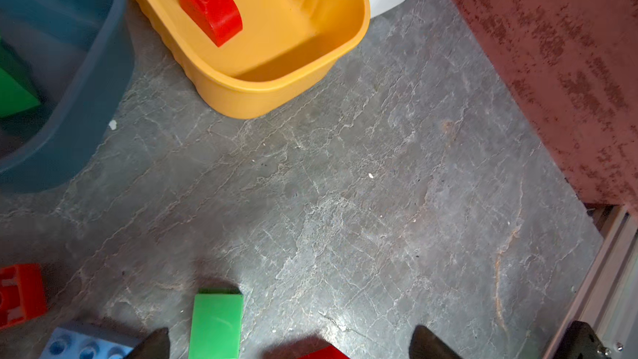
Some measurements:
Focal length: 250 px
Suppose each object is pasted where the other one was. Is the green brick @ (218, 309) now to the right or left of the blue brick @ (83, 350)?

left

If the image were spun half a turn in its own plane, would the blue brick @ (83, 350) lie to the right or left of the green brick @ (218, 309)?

right

